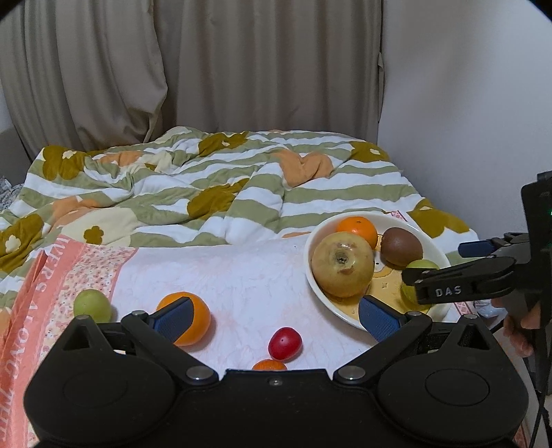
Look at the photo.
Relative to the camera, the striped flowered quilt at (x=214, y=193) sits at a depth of 73.7 cm.
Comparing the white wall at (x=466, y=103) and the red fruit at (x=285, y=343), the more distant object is the white wall.
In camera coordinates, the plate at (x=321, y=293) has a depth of 25.8 cm.
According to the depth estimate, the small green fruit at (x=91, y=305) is 23.1 cm from the camera.
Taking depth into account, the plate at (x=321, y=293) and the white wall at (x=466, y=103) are 86.3 cm apart.
